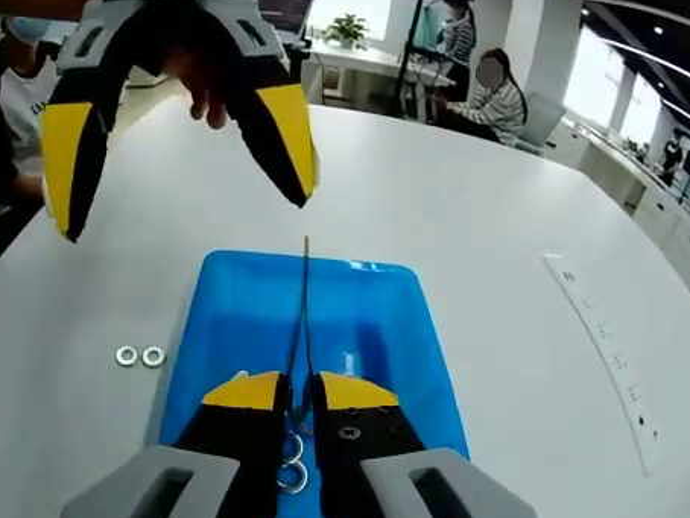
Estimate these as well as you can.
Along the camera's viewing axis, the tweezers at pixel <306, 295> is 19 cm out.
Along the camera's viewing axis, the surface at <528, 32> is 271 cm out.
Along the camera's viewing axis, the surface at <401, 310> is 19 cm out.
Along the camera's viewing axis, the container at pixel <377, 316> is 21 cm out.
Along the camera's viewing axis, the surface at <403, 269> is 19 cm out.
